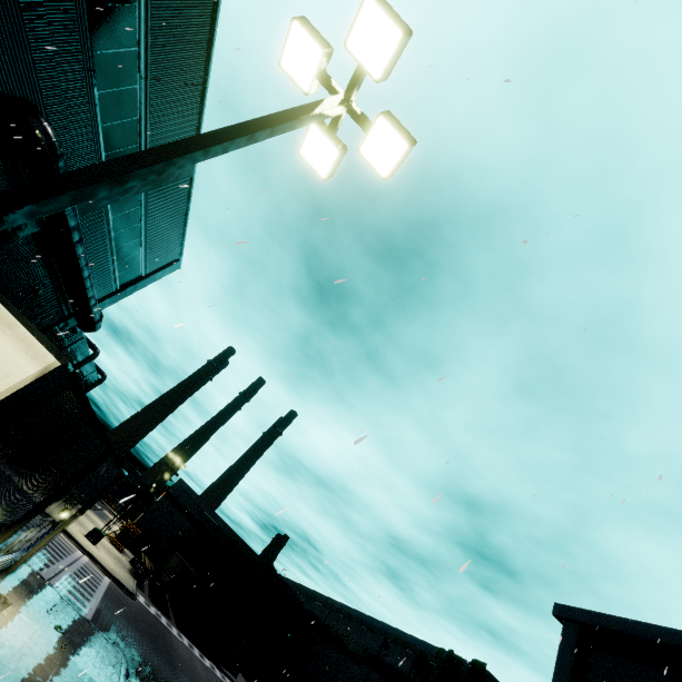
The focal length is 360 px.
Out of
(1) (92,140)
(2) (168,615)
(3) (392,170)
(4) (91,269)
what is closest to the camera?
(3) (392,170)

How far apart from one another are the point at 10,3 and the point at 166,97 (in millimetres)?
5064

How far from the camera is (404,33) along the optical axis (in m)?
4.43

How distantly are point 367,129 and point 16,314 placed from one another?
5140mm

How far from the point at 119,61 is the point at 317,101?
9.90 m

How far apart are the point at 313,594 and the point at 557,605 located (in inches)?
1266

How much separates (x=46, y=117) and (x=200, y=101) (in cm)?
553

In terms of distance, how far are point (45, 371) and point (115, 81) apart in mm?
11606

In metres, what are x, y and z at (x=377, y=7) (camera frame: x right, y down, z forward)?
(0.45, -4.11, 4.44)

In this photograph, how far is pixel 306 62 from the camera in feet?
17.6

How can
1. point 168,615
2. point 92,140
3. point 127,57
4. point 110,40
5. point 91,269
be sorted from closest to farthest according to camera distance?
point 110,40, point 127,57, point 92,140, point 91,269, point 168,615

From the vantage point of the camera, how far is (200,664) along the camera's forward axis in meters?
29.6

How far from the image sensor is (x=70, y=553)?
25612 millimetres

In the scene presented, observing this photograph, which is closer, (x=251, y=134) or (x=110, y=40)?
(x=251, y=134)

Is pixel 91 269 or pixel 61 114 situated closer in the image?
pixel 61 114

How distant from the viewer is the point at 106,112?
11.7m

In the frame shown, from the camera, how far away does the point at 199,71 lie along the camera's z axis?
1299 centimetres

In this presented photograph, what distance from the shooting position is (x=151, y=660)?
67.2ft

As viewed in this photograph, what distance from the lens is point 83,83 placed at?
410 inches

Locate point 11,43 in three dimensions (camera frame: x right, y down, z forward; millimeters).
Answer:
(-7713, -6956, 8535)

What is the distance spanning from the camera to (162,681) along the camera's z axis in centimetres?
1906

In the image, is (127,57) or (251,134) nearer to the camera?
(251,134)

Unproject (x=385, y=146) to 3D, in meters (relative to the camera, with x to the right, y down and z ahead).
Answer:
(0.67, -2.92, 5.38)
